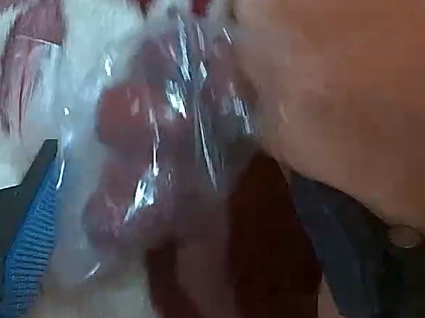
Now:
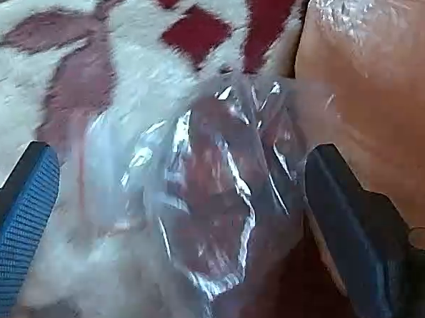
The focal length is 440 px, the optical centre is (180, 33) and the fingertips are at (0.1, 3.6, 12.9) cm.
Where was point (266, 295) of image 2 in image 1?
[217, 243]
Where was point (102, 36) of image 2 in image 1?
out of view
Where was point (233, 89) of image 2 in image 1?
[180, 28]
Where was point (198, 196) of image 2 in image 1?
[146, 139]
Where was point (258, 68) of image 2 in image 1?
[205, 7]
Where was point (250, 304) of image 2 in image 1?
[203, 254]
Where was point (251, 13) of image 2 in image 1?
out of view
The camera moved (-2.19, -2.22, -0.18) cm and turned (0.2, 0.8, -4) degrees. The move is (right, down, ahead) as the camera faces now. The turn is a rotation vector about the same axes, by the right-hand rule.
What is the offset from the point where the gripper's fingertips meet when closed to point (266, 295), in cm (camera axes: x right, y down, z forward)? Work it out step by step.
Same point in image 1: (217, 243)
Lens distortion: too large to triangulate
Depth by eye ~ 12.0 cm
Right of the camera ~ 2.7 cm
Down from the camera ~ 8.3 cm
Offset = (right, down, depth) - fingertips = (2.7, 8.3, 12.0) - (0.1, 3.6, 12.9) = (2.6, 4.7, -0.9) cm
Would closing now pinch that exact spot? no
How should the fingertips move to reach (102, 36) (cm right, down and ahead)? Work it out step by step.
Same point in image 1: out of view, so can't triangulate
Depth by eye ~ 18.5 cm
Right of the camera = (x - centre x) * depth / focal length = (102 - 180) * 18.5 / 440 = -3.3 cm
Down from the camera = (y - centre y) * depth / focal length = (36 - 33) * 18.5 / 440 = 0.1 cm
Offset = (right, down, depth) - fingertips = (-3.3, 0.1, 18.5) - (0.1, 3.6, 12.9) = (-3.4, -3.5, 5.6) cm
Would closing now pinch that exact spot? no
